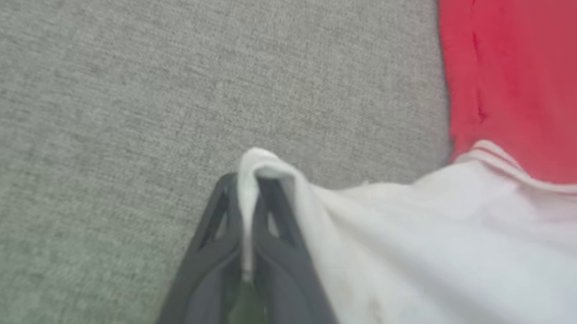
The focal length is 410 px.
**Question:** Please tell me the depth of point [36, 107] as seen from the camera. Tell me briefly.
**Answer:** Roughly 10 centimetres.

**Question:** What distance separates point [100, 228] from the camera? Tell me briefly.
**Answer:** Estimated at 10 centimetres.

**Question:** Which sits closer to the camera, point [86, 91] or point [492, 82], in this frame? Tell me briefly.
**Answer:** The closer one is point [86, 91].

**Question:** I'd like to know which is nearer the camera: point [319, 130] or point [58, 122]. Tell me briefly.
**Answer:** I'd say point [58, 122].

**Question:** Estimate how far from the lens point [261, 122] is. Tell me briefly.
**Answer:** I'd say 12 centimetres.

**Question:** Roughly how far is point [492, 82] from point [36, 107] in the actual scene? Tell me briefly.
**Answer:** Around 16 centimetres.

